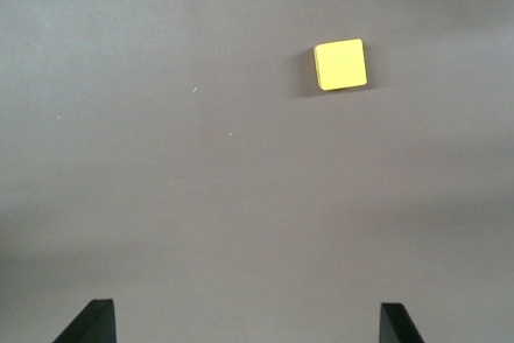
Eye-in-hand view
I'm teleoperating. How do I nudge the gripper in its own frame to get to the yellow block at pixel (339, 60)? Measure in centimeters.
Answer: right: 7.6, up: 11.8, forward: 33.4
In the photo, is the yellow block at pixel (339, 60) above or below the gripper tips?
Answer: above
